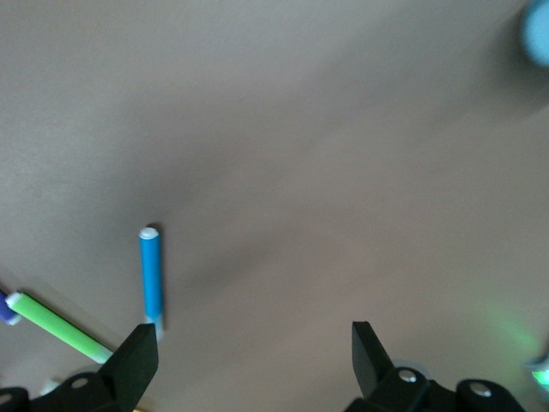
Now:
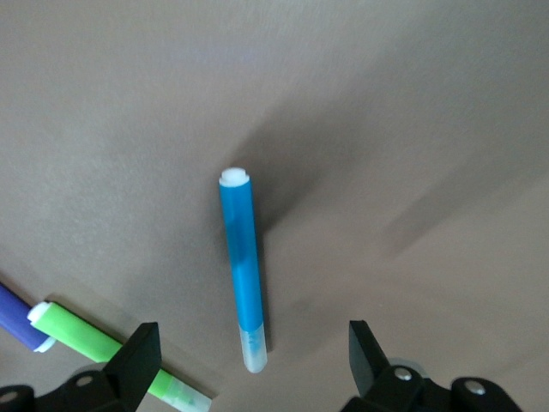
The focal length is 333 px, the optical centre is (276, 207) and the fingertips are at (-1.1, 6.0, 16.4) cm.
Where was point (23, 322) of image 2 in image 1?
[2, 305]
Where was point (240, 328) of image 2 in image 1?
[146, 315]
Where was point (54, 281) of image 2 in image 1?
[24, 279]
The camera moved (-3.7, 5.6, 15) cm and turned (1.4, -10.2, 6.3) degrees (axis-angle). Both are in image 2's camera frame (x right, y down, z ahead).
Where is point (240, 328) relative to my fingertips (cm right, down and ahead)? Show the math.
Match in image 1: (146, 315)
Lens distortion: small, but the parallax is too slight for a reliable depth
Estimated depth ≈ 20.5 cm
Right of the camera = (x - centre x) · depth / focal length = (240 - 276) · 20.5 / 333 = -2.2 cm
Down from the camera = (y - centre y) · depth / focal length = (328 - 207) · 20.5 / 333 = 7.4 cm
From the fingertips = (right, down, depth) - fingertips = (-2.2, 7.4, 20.5) - (-1.1, 6.0, 16.4) = (-1.1, 1.4, 4.1) cm
Would the fingertips close on that exact spot? no
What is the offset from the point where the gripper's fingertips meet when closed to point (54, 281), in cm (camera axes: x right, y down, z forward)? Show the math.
Match in image 1: (24, 279)
Lens distortion: small
Corrected for the turn = (24, 279) rotated by (-1.4, 10.2, -6.3) degrees = (114, 301)
Shift in x = 114 - 54 = 60 px
Pixels from centre = 114 - 276 = -162 px
Depth = (focal length · move right - pixels from centre · move ahead) / shift = (333 · (-3.7) - (-162) · 15) / 60 = (-1232.1 - (-2430)) / 60 = 1197.9 / 60 = 20.0 cm
Right of the camera ≈ -13.5 cm
Down from the camera ≈ 4.5 cm
From the fingertips = (right, down, depth) - fingertips = (-13.5, 4.5, 20.0) - (-1.1, 6.0, 16.4) = (-12.4, -1.5, 3.6) cm
Would the fingertips close on that exact spot? no
